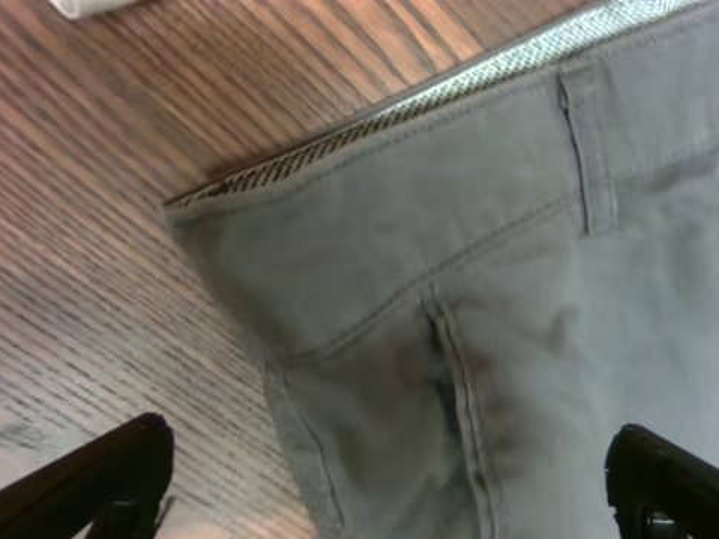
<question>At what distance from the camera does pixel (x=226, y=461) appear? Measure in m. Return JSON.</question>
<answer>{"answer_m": 0.148}</answer>
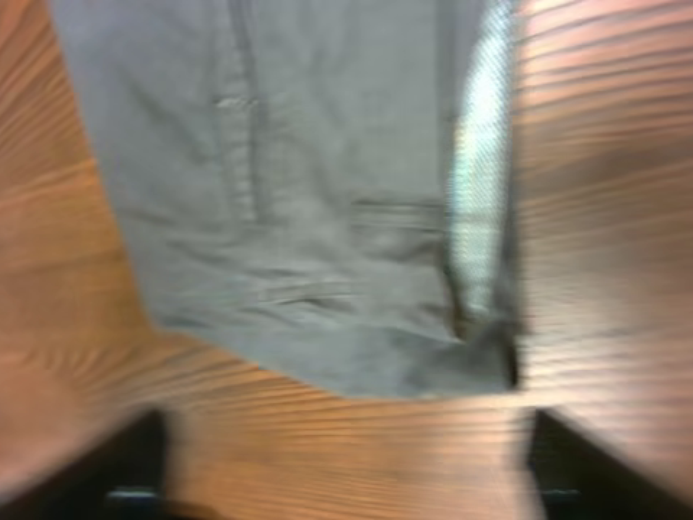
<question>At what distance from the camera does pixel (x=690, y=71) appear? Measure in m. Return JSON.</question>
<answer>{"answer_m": 0.188}</answer>
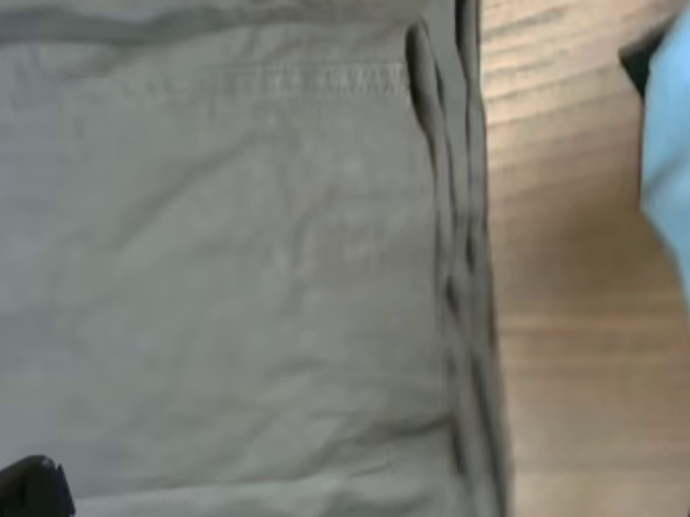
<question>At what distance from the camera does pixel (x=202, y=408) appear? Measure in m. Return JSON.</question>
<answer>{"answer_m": 0.350}</answer>
